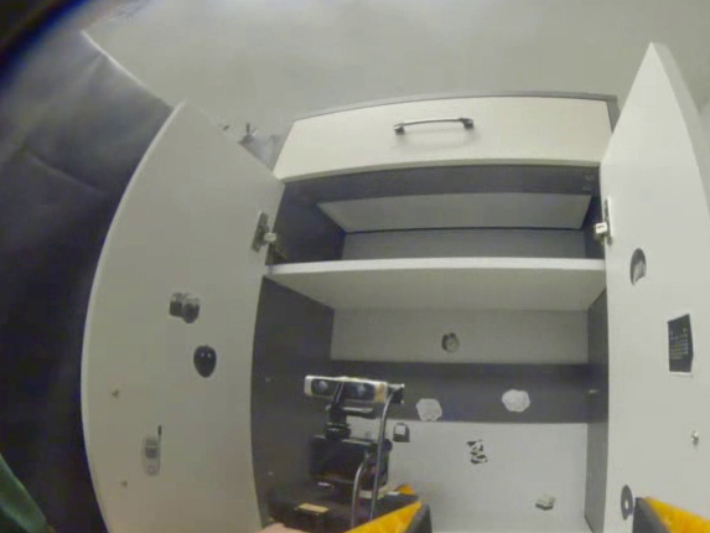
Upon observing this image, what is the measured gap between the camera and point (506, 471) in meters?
0.605

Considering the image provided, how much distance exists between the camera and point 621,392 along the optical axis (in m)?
0.313

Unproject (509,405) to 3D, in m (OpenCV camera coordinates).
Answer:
(0.278, 0.294, 0.649)

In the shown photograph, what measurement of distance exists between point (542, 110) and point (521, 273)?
0.996 feet

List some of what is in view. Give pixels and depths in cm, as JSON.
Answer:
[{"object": "handle", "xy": [433, 124], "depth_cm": 58.5}]

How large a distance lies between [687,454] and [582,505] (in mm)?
558

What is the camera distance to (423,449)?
682 mm

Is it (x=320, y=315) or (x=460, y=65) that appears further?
(x=460, y=65)

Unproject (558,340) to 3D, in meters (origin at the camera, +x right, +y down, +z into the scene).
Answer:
(0.375, 0.153, 0.653)

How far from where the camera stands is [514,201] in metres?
0.629

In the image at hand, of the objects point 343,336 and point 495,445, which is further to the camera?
point 343,336

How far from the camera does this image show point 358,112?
2.151ft

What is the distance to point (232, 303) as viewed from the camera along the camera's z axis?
20.97 inches

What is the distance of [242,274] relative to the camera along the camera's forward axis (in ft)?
1.817

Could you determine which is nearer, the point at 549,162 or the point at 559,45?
the point at 549,162

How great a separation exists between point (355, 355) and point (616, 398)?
546mm

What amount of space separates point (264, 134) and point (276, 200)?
30.09 inches

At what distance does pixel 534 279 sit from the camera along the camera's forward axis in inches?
19.81
